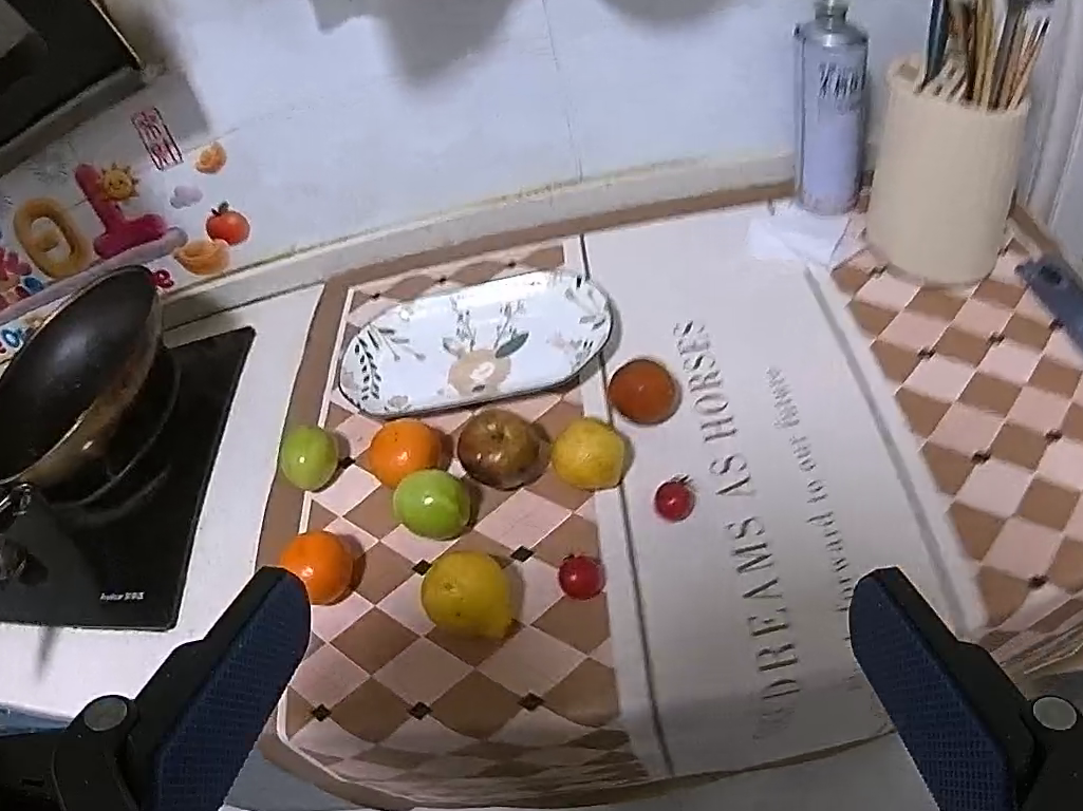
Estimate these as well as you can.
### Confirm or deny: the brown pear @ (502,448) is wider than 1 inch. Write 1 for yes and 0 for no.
1

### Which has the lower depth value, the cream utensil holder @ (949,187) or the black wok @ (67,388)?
the cream utensil holder

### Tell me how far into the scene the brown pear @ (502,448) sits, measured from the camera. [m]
0.494 meters

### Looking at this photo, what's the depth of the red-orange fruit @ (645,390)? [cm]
52.1 centimeters

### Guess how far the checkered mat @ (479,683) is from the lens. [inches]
16.6 inches

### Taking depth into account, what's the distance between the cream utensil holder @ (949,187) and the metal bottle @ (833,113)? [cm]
15.2 centimeters

